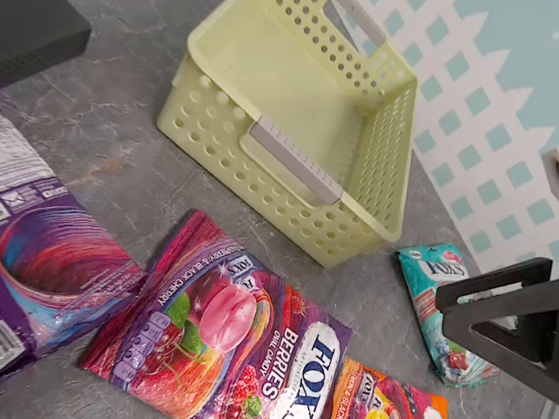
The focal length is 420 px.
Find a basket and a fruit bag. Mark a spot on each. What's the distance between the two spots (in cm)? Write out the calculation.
Basket: at (287, 110), depth ≈ 45.4 cm
Fruit bag: at (221, 348), depth ≈ 26.8 cm
Offset across the image ≈ 20.7 cm
Depth offset = 45.4 - 26.8 = 18.6 cm
Total distance = √(offset across the image² + depth offset²) = √(20.7² + 18.6²) = 27.8 cm
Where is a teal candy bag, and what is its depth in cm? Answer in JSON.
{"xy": [431, 265], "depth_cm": 48.3}
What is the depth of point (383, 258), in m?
0.464
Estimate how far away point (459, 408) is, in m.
0.442
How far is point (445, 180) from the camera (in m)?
0.694
